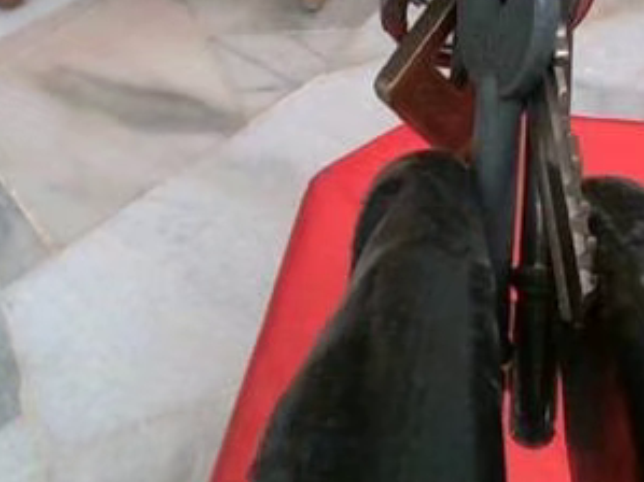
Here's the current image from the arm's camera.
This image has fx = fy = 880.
larger camera distance the spot at pixel [149, 377] or the keys @ [500, 9]: the spot at pixel [149, 377]
distance from camera to the spot at pixel [78, 205]: 87 centimeters
the spot at pixel [29, 444] minus the spot at pixel [565, 252] depth: 66 centimeters
the spot at pixel [78, 134] camera distance: 91 centimeters
the spot at pixel [543, 239] distance to camera: 8 centimeters
the spot at pixel [291, 267] depth: 27 centimeters
straight-line distance the spot at pixel [565, 252] to the keys @ [500, 9]: 3 centimeters
Euclidean the spot at pixel [149, 377]–the spot at pixel [29, 444]: 10 centimeters
